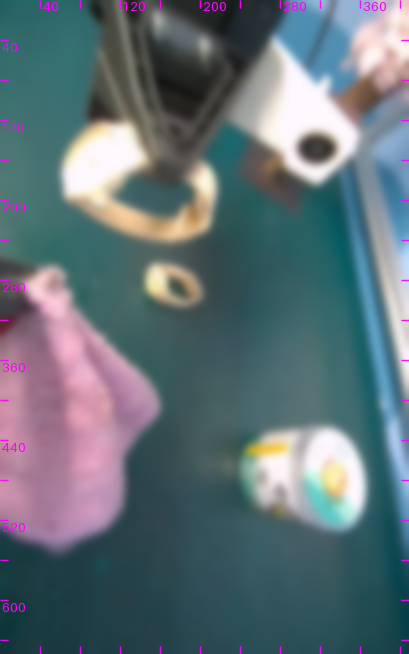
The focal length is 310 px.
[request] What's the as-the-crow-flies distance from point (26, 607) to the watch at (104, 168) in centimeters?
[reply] ~30.6 centimetres
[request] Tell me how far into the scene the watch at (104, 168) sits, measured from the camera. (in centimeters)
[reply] ~11.7 centimetres
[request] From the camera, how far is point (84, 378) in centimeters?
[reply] ~10.4 centimetres
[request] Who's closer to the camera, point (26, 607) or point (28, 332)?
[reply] Point (28, 332)
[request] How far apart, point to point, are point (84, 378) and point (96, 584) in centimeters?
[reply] ~26.0 centimetres
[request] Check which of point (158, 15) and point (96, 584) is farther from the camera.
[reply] Point (96, 584)
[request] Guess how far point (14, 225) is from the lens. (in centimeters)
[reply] ~31.7 centimetres
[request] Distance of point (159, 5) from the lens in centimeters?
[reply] ~11.6 centimetres
